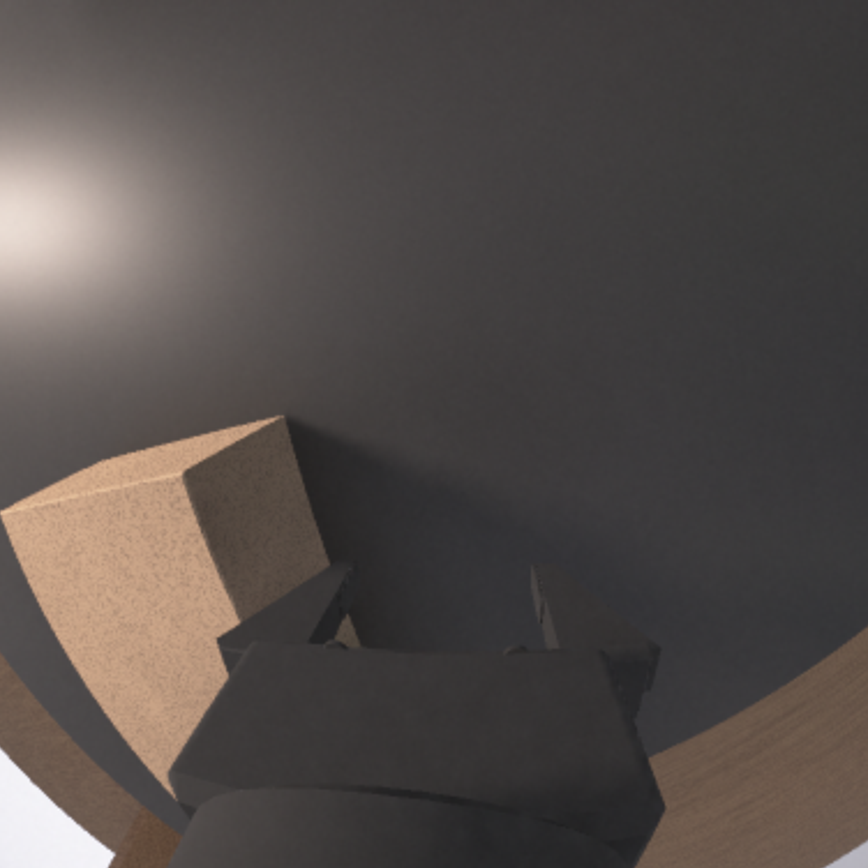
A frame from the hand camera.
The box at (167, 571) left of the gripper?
Yes
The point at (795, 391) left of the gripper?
No
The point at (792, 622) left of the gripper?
No
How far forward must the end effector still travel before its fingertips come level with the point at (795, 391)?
4.5 cm
